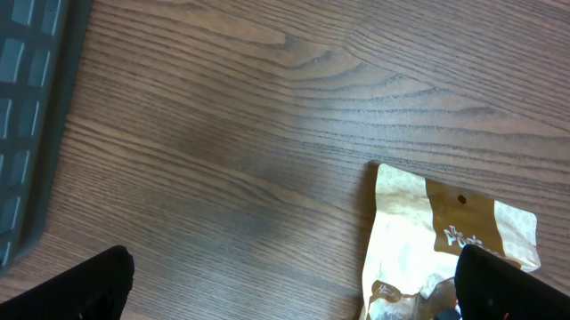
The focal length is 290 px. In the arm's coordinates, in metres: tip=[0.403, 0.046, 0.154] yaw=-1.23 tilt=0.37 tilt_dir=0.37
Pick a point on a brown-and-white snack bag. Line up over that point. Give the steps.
Brown-and-white snack bag: at (436, 217)
Where the gripper would land: (287, 182)
Error right in the image: about 0.120 m
Error up in the image: about -0.023 m
Image right, in the arm's axes = (cos(yaw), sin(yaw)) = (cos(-1.23), sin(-1.23)) = (0.334, -0.942)
Image up, in the arm's axes = (-sin(yaw), cos(yaw)) = (0.942, 0.334)
Move = error right * image right + error up * image up = 0.120 * (0.334, -0.942) + (-0.023) * (0.942, 0.334) = (0.018, -0.121) m
Target = tip + move = (0.403, 0.046) + (0.018, -0.121) = (0.421, -0.075) m
Length of the move = sqrt(0.018^2 + (-0.121)^2) = 0.122 m
Lined up to begin with (within 0.02 m)? 0.122 >= 0.02, so no
